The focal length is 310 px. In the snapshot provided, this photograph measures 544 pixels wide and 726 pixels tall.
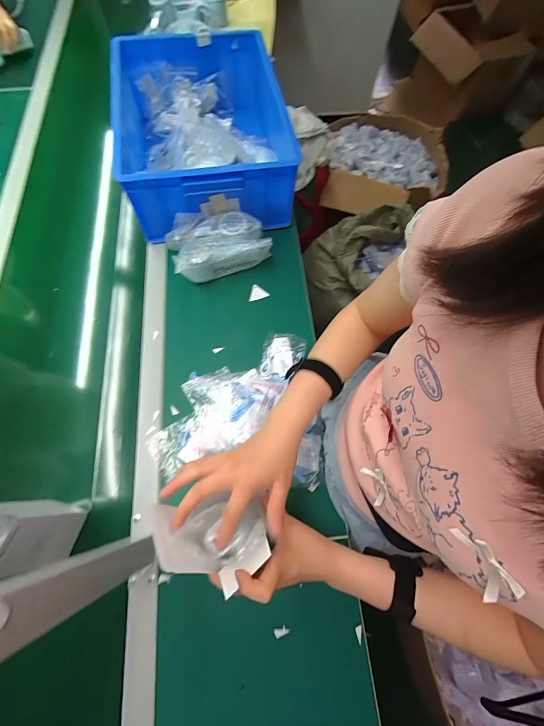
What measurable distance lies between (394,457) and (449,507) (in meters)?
0.078

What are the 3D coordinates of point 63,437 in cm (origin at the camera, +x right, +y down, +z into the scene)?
(-54.9, 19.7, 82.6)

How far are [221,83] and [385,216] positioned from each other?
0.629 metres

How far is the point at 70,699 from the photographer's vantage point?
78.0 cm

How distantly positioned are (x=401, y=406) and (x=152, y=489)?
0.432 metres

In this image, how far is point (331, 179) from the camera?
125.7cm

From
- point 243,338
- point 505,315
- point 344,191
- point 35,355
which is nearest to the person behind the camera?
point 505,315

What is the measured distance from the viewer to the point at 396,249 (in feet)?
3.642

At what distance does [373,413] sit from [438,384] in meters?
0.136

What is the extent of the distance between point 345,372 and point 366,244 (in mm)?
817

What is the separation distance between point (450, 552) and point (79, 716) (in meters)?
1.081

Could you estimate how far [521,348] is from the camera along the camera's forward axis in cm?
17.9

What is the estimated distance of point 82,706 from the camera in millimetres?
780

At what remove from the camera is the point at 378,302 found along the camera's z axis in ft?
1.245

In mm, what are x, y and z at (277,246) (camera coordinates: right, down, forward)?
(12, -262, 704)

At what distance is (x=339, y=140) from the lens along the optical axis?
4.430 feet

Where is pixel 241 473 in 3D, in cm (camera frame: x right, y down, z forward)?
(-3.1, 11.3, 32.0)

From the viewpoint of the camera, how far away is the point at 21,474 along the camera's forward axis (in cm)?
72.8

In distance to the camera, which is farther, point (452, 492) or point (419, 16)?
point (419, 16)

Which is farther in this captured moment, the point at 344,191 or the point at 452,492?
the point at 344,191

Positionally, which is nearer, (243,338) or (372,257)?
(243,338)

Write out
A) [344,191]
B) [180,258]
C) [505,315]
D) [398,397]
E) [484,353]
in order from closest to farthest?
[505,315] → [484,353] → [398,397] → [180,258] → [344,191]

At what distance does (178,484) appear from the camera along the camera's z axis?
12.87 inches
